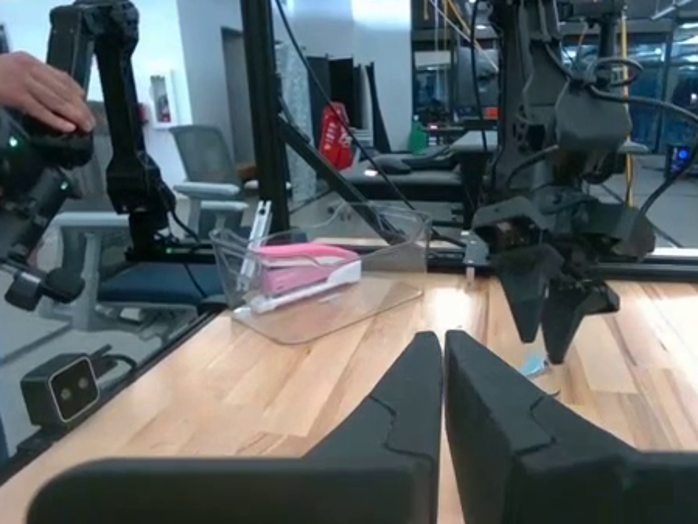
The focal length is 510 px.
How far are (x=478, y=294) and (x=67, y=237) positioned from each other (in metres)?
1.34

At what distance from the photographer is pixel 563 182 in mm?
447

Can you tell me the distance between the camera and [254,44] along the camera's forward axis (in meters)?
0.72

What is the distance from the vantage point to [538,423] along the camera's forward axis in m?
0.06

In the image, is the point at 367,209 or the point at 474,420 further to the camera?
the point at 367,209

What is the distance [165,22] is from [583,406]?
5.43m

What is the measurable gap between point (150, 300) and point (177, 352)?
3.578ft

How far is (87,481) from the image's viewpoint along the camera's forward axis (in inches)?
1.40

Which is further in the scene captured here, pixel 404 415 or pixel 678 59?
pixel 678 59

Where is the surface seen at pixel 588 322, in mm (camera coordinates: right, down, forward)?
(283, 72, 571)

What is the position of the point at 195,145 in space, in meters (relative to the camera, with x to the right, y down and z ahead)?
(-0.705, -0.539, 2.408)

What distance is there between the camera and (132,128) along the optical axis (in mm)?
791

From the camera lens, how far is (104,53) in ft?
2.42

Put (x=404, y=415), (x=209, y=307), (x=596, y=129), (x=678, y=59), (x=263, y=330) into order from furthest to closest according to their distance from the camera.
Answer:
1. (x=678, y=59)
2. (x=209, y=307)
3. (x=263, y=330)
4. (x=596, y=129)
5. (x=404, y=415)

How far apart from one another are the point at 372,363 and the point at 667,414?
268mm

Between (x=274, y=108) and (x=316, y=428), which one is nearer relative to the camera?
(x=316, y=428)

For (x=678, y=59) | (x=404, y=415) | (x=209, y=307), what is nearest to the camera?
(x=404, y=415)

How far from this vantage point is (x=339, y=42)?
4.90 metres

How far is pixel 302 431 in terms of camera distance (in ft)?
1.34

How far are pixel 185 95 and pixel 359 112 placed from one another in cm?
171.0

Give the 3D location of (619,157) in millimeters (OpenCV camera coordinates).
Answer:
(235, -91, 418)

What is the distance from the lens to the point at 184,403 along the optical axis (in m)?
0.46

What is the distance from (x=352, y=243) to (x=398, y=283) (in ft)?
0.34
